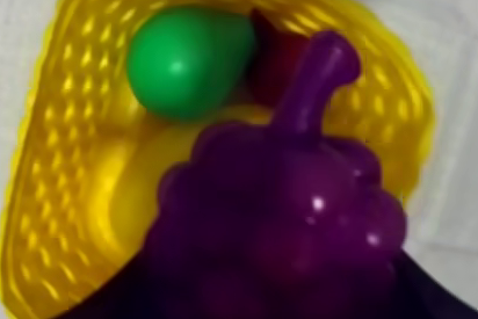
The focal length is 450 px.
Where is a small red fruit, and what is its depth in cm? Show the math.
Pixel: (275, 53)
Opposite edges: (247, 93), (278, 31)
Apparent span = sqrt((278 - 247)**2 + (93 - 31)**2) = 69 px
Physical span ~ 4.0 cm
Depth = focal length * physical span / apparent span = 450 * 4.0 / 69 = 26.1 cm
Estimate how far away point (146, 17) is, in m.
0.217
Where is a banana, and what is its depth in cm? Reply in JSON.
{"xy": [127, 194], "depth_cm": 26.2}
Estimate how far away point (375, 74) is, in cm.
22.3
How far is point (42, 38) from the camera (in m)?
0.252
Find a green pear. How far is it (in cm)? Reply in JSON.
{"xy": [187, 59], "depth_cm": 21.7}
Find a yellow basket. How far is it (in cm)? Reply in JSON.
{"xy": [57, 159], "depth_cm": 20.8}
